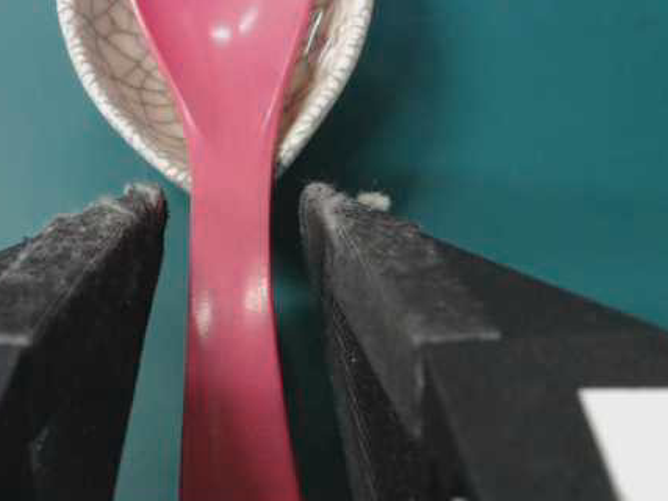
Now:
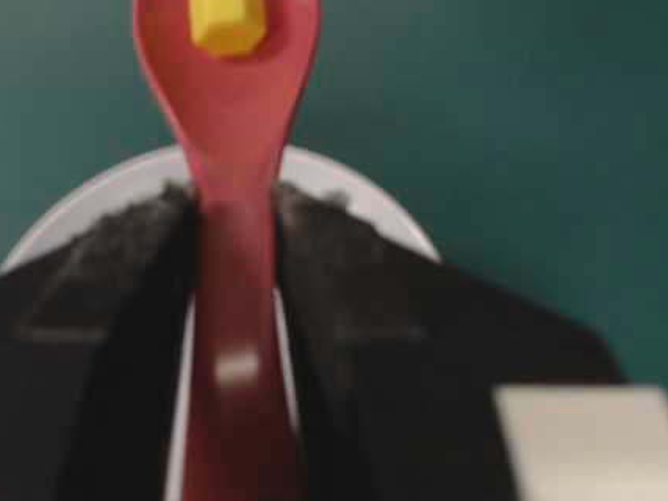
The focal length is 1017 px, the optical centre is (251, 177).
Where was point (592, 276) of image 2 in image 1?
out of view
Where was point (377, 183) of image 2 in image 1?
out of view
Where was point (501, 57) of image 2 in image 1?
out of view
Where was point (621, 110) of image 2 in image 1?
out of view
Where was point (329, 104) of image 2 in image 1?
out of view
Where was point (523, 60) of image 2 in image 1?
out of view
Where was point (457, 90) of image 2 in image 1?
out of view
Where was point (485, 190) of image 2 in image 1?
out of view
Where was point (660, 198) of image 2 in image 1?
out of view
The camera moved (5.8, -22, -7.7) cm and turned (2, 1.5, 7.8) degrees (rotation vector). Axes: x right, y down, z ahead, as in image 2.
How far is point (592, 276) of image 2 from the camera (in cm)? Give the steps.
Match in image 1: out of view, so can't triangulate
Estimated depth: about 38.0 cm
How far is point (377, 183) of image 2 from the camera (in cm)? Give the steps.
Match in image 1: out of view, so can't triangulate
Estimated depth: about 41.3 cm
